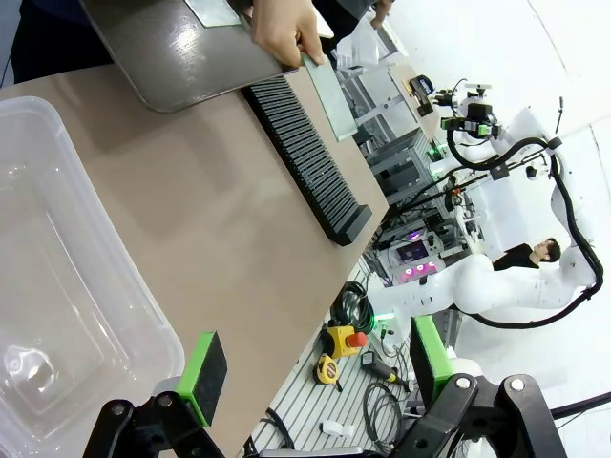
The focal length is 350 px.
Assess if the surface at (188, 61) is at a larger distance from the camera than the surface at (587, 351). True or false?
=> False
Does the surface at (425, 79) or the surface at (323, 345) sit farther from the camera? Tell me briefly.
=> The surface at (425, 79), by depth.
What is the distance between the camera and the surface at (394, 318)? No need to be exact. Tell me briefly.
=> About 39 inches from the camera.
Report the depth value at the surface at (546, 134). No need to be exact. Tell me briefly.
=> It's 29 inches away.
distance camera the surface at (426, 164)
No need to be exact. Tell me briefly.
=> About 93 inches.
